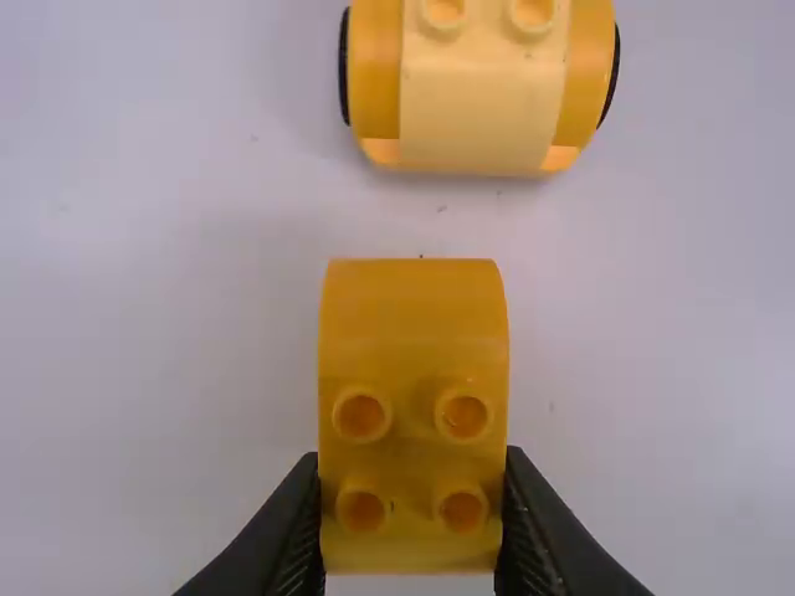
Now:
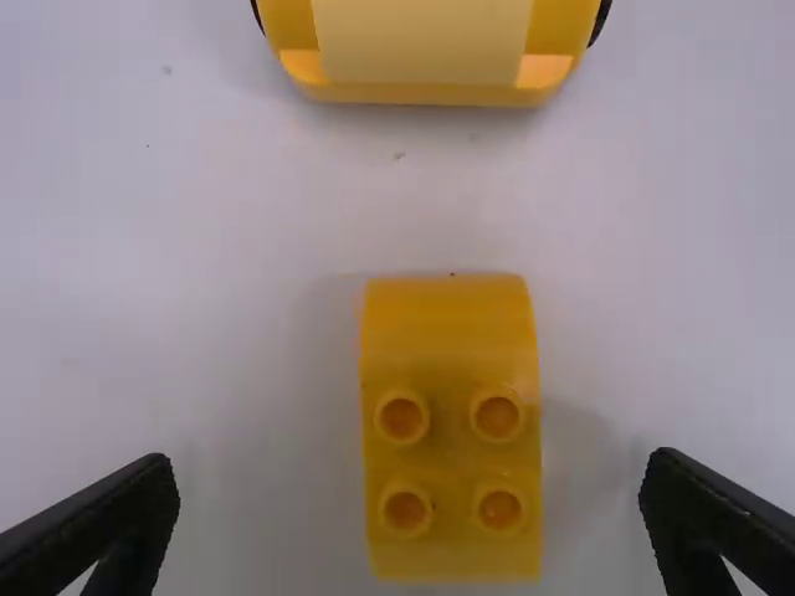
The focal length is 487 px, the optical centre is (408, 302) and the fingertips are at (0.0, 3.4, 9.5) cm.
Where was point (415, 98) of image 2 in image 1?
[461, 172]
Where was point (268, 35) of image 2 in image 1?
[353, 126]
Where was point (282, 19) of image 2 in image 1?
[369, 115]
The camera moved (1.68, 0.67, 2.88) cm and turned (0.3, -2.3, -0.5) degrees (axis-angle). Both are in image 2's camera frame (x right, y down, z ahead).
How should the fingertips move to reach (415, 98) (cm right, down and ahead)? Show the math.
Match in image 1: (461, 172)
Lens distortion: small
Corrected for the turn = (461, 172) rotated by (-0.3, 2.3, 0.5) degrees = (482, 175)
Disparity in y = 175 - 98 = 77 px
Pixels from centre = 175 - 302 = -127 px
Depth = (focal length * move down - pixels from centre * move ahead) / disparity = (487 * 0.67 - (-127) * 2.88) / 77 = (326.29 - (-365.76)) / 77 = 692.05 / 77 = 9.0 cm
Right of the camera = (x - centre x) * depth / focal length = (415 - 408) * 9.0 / 487 = 0.1 cm
Down from the camera = (y - centre y) * depth / focal length = (98 - 302) * 9.0 / 487 = -3.8 cm
From the fingertips = (right, down, depth) - fingertips = (0.1, -3.8, 9.0) - (0.0, 3.4, 9.5) = (0.1, -7.2, -0.5) cm
Between the fingers? no
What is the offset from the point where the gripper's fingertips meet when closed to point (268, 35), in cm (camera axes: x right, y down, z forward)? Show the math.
Match in image 1: (353, 126)
Lens distortion: small
Corrected for the turn = (353, 126) rotated by (-0.3, 2.3, 0.5) degrees = (374, 129)
Disparity in x = 374 - 268 = 106 px
Pixels from centre = 374 - 408 = -34 px
Depth = (focal length * move right - pixels from centre * move ahead) / disparity = (487 * 1.68 - (-34) * 2.88) / 106 = (818.16 - (-97.92)) / 106 = 916.08 / 106 = 8.6 cm
Right of the camera = (x - centre x) * depth / focal length = (268 - 408) * 8.6 / 487 = -2.5 cm
Down from the camera = (y - centre y) * depth / focal length = (35 - 302) * 8.6 / 487 = -4.7 cm
From the fingertips = (right, down, depth) - fingertips = (-2.5, -4.7, 8.6) - (0.0, 3.4, 9.5) = (-2.5, -8.1, -0.9) cm
Between the fingers? no
